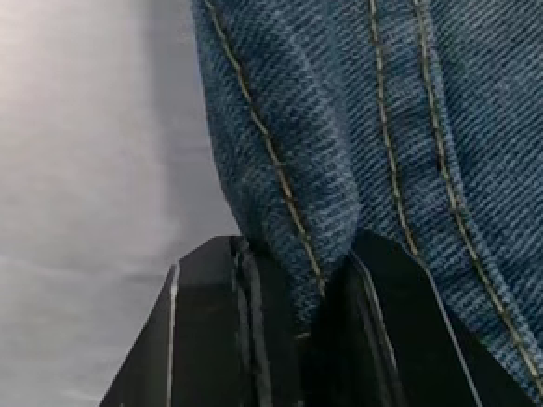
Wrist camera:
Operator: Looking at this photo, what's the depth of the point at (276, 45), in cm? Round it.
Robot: about 9 centimetres
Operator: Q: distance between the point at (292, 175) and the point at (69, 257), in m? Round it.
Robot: about 0.05 metres
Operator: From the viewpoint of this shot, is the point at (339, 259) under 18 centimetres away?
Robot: yes
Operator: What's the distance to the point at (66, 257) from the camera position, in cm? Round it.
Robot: about 12 centimetres
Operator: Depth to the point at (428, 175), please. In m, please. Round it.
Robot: about 0.10 metres
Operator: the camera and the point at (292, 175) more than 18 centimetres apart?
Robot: no
